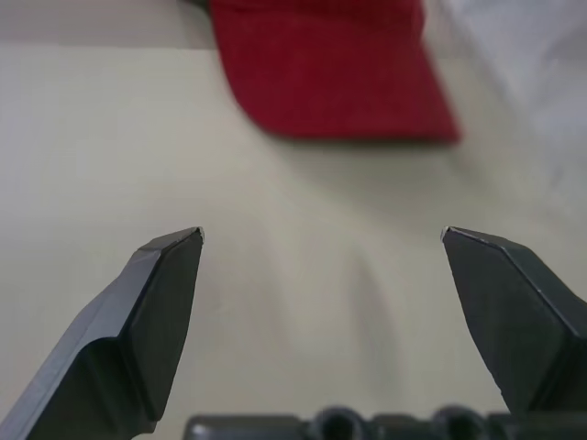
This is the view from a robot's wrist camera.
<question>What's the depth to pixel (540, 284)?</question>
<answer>It's roughly 6.7 cm from the lens.</answer>
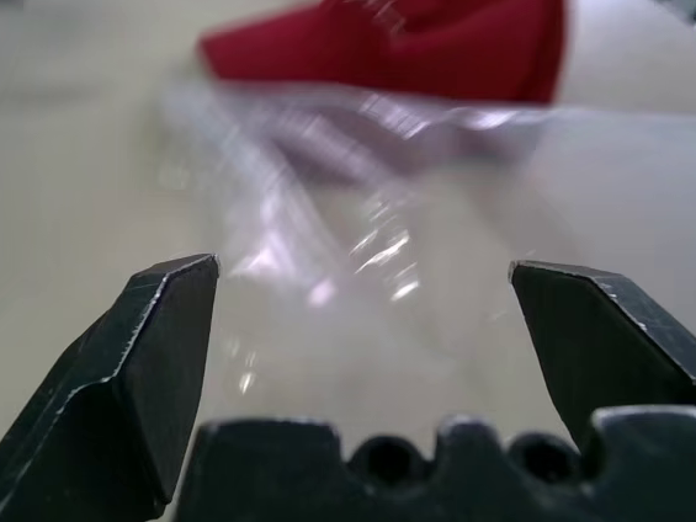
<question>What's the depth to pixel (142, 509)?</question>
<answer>It's roughly 6.6 cm from the lens.</answer>
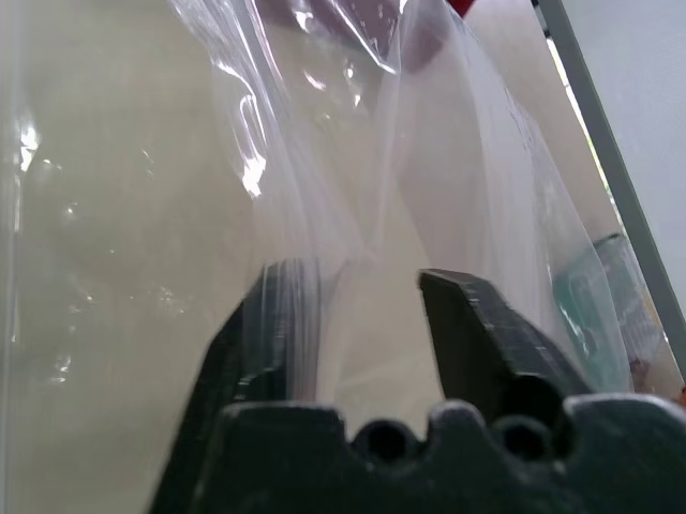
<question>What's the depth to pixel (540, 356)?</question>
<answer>It's roughly 6.6 cm from the lens.</answer>
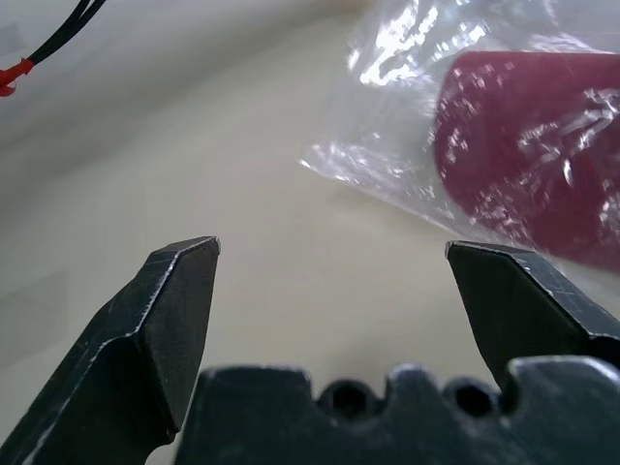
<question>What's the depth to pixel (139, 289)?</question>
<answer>It's roughly 6.5 cm from the lens.</answer>
